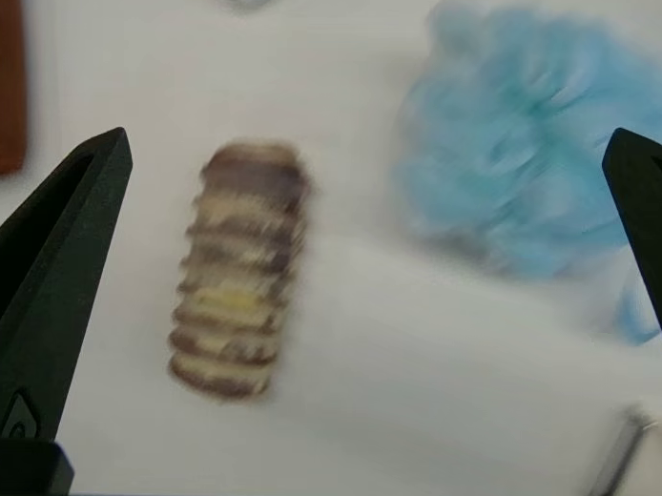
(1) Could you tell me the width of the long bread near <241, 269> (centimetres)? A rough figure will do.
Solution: 7
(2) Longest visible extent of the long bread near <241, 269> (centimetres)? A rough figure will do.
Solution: 15
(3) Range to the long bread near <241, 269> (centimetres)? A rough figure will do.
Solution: 36
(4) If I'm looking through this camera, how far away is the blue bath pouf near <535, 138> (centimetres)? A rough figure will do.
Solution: 29
